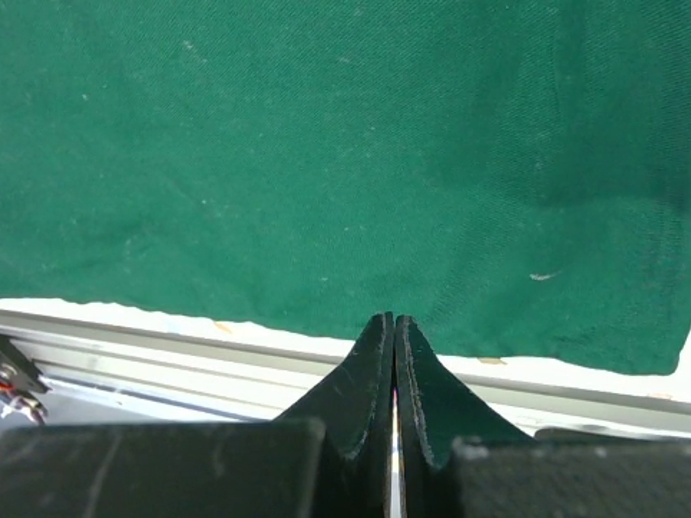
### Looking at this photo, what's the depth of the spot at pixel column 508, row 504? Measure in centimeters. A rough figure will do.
The depth is 3 cm.

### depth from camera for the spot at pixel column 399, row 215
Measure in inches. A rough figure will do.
Approximately 8 in.

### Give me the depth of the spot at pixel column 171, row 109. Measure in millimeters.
Estimated at 202 mm.

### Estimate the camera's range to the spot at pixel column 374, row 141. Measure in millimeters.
The camera is 174 mm from the spot at pixel column 374, row 141.

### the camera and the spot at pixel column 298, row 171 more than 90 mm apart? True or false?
true

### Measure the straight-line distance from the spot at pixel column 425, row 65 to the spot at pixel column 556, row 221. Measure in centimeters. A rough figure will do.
Just about 6 cm.

